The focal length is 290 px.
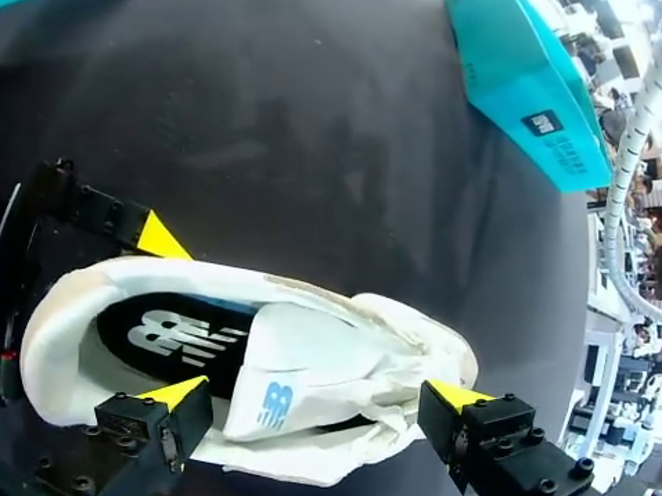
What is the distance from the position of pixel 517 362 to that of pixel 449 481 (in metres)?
0.198

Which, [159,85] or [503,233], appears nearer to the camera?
[159,85]

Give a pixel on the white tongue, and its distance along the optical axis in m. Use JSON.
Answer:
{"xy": [297, 378], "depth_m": 0.110}

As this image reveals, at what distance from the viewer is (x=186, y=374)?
5.16 inches

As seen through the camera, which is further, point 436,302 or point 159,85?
point 436,302

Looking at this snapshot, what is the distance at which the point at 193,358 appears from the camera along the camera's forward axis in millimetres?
132

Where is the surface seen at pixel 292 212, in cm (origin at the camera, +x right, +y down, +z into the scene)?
(-2.7, -2.6, 20.7)

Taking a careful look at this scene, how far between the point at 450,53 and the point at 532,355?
484 mm

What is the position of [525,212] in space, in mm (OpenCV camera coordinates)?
(297, -61, 372)

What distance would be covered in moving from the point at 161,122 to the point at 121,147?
3.4cm

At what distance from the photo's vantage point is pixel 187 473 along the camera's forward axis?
0.149 metres

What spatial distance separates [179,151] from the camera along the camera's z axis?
173mm

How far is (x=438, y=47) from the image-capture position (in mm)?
321

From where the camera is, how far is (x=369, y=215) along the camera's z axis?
9.31 inches

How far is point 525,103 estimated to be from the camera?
0.944 ft

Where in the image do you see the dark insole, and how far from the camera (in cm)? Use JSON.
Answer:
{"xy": [165, 338], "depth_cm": 12.4}

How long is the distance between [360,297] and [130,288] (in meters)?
0.163

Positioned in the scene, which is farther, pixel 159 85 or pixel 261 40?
pixel 261 40

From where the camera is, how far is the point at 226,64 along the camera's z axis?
192 mm
